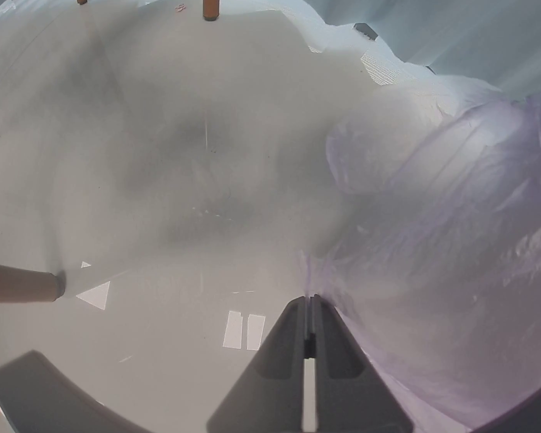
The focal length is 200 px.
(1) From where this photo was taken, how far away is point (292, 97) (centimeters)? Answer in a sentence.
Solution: I'd estimate 23.7 cm.
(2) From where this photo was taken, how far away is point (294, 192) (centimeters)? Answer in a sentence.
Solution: I'd estimate 21.4 cm.
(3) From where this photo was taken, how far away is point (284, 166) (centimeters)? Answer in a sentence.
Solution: I'd estimate 21.7 cm.
